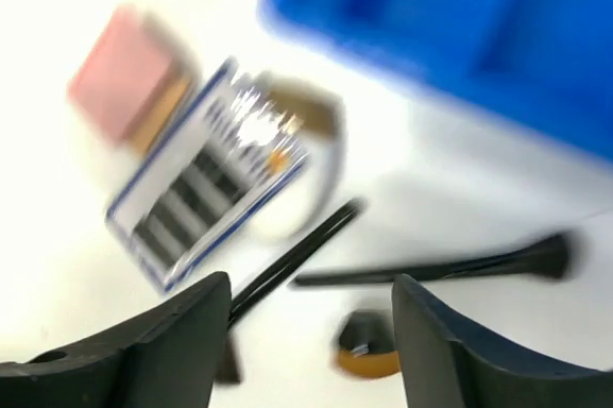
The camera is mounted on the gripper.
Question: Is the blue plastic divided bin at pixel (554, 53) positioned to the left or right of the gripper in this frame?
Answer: right

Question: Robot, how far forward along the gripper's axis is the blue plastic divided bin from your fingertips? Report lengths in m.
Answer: 0.129

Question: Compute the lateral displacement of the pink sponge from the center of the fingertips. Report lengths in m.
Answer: left by 0.126

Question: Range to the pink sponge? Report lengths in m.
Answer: 0.266

